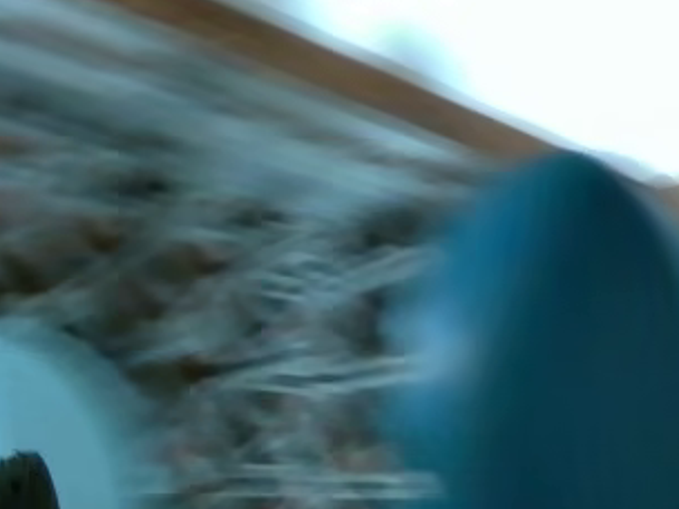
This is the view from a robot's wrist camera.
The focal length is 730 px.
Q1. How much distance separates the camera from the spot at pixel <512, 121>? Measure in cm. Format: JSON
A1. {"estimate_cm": 55}

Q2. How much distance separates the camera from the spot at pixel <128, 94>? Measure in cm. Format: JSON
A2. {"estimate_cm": 32}

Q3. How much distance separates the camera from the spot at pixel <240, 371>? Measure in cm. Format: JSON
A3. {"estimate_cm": 37}

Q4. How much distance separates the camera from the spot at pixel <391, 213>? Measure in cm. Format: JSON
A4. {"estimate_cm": 40}

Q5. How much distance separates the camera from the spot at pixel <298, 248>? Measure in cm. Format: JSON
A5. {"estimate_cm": 39}

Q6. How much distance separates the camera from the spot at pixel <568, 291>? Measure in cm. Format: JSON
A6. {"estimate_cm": 30}

